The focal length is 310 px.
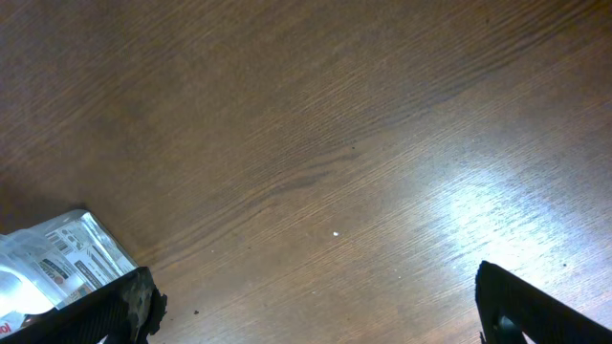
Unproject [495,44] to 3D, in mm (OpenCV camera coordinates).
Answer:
(173, -114, 277)

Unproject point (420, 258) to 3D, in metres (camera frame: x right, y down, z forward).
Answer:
(0.124, 0.093, 0.327)

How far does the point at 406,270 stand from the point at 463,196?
0.10 meters

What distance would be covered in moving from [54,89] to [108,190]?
0.11 meters

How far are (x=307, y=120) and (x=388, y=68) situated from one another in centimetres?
8.8

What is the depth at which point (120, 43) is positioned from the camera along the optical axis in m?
0.28

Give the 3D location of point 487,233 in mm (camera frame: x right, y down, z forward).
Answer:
(190, 65, 319)

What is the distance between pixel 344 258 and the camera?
0.33 meters

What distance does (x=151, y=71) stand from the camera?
28.7 cm

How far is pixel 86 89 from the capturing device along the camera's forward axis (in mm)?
292

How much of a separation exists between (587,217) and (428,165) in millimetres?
175

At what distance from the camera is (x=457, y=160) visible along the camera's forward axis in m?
0.30

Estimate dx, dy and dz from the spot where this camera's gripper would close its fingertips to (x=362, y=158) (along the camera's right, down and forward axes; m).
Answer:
(0.058, -0.047, 0.208)

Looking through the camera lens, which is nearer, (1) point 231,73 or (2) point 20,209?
(1) point 231,73

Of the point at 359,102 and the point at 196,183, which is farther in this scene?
the point at 196,183

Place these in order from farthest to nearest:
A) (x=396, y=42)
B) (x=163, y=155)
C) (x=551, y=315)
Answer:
(x=163, y=155) → (x=396, y=42) → (x=551, y=315)

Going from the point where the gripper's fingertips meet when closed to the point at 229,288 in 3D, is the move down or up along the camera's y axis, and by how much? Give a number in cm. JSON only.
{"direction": "down", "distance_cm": 9.4}

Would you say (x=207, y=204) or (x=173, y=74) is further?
(x=207, y=204)

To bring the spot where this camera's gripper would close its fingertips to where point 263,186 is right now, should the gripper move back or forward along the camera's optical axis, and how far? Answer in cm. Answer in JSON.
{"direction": "forward", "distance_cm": 21.6}

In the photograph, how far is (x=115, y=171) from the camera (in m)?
0.31

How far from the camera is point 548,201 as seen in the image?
31.0 cm

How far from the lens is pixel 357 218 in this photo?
317mm

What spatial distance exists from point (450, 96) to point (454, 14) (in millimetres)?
70

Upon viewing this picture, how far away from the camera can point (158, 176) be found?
31.0 cm

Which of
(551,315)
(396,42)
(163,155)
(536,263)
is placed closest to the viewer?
(551,315)

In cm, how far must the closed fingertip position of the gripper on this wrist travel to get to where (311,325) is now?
28.9

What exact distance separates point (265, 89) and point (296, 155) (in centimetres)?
6.9
